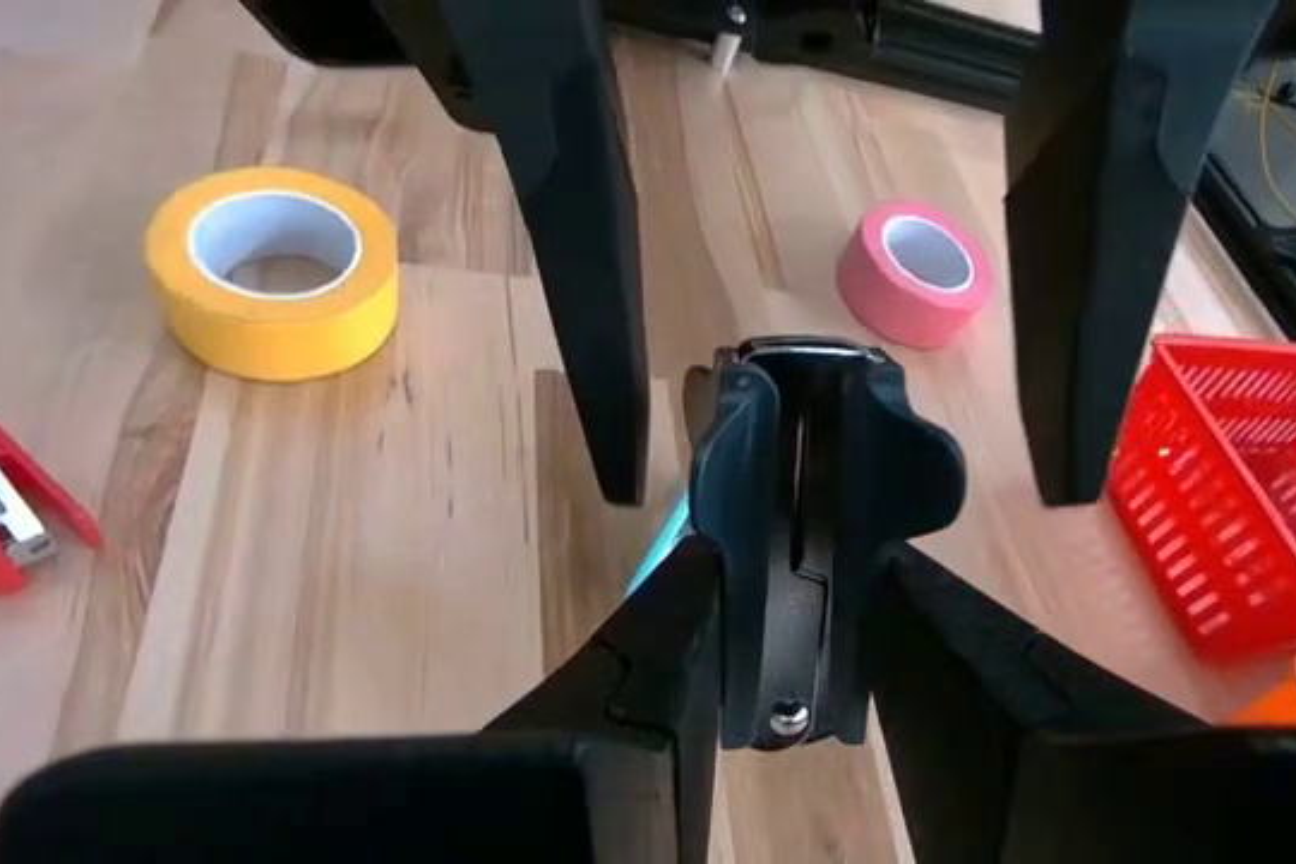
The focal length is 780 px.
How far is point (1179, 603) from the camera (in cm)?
27.4
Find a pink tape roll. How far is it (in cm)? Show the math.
Location: (913, 267)
Edges: (857, 233), (967, 319)
Size in the image = √((967 - 857)² + (319 - 233)²) = 140 px
Real size ≈ 5.5 cm
Distance from the camera = focal length · real size / size in the image = 780 · 5.5 / 140 = 30.6 cm
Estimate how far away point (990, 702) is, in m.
0.06
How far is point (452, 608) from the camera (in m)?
0.20
